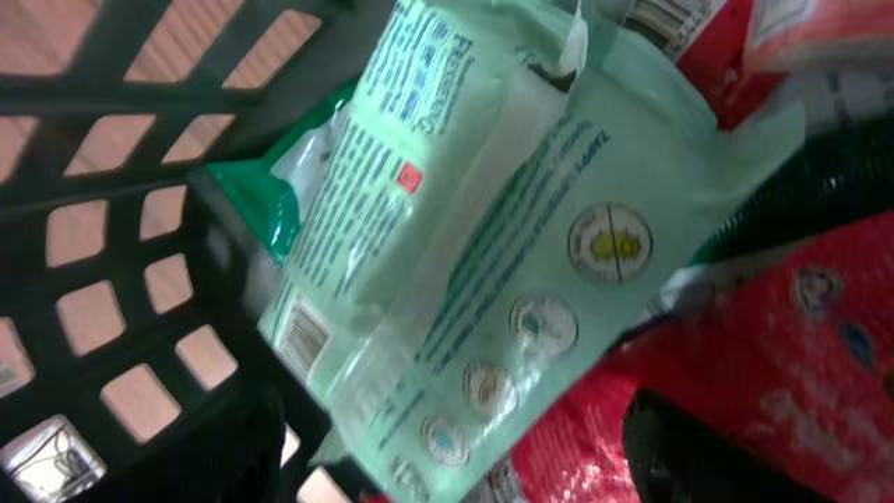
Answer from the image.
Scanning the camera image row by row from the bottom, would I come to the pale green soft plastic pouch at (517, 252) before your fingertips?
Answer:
no
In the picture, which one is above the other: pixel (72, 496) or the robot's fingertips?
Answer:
the robot's fingertips
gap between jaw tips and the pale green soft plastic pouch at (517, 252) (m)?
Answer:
0.039 metres
